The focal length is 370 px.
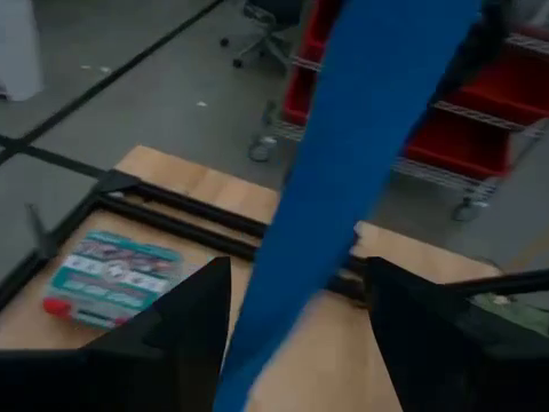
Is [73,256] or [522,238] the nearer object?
[73,256]

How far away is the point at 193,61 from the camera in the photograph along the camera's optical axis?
285.8cm

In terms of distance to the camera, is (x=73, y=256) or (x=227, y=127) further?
(x=227, y=127)

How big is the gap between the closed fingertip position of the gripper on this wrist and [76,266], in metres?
0.446

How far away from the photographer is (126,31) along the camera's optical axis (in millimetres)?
2977

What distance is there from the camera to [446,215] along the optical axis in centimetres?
210.8

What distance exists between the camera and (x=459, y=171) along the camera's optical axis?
1885 mm

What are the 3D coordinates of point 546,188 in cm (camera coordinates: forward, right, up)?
(260.1, 188.6, 12.3)

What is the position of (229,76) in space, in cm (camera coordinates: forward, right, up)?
(281.3, -34.6, 98.8)

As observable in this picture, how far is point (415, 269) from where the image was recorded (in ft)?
2.167

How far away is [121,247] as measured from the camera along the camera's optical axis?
50.2 centimetres

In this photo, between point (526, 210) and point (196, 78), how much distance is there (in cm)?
237.1

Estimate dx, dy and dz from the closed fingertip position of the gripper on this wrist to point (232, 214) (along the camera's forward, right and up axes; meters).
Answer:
(0.528, -0.079, 0.005)

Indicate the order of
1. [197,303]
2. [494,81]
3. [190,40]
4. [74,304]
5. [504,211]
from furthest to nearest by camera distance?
[190,40] > [504,211] > [494,81] > [74,304] > [197,303]

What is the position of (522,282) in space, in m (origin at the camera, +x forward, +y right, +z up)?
(0.487, 0.323, -0.099)

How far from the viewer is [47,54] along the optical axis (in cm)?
246.6

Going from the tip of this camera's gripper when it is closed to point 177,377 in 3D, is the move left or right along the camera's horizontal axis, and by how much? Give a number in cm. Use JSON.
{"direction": "left", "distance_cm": 2.3}

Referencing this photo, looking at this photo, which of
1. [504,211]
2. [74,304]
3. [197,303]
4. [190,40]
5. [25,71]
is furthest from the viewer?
[190,40]

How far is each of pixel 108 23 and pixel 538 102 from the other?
10.093 ft

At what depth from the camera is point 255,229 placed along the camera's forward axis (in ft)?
2.052

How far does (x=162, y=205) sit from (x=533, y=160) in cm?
312.4

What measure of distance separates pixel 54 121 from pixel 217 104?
988 millimetres

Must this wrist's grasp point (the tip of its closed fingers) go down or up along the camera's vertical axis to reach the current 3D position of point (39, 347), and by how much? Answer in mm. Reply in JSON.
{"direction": "down", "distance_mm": 150}

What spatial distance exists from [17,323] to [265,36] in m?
3.039

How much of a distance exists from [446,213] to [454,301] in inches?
88.39

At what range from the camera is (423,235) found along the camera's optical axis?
1.941m

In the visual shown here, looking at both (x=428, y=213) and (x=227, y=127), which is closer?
(x=428, y=213)
